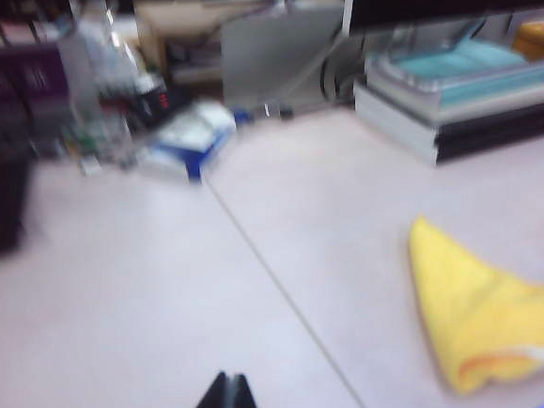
Where along the depth axis is the rag @ [481, 312], counting from the camera? A rough figure will do.
Answer: 374 millimetres
Range to pixel [443, 61]? A rough figure will do.
Answer: 723 millimetres
What depth would a depth sensor at the camera report for pixel [438, 196]? A rough figure will do.
Answer: 581 millimetres
Depth estimate for pixel [208, 143], please. A rough figure will do.
Answer: 635 millimetres
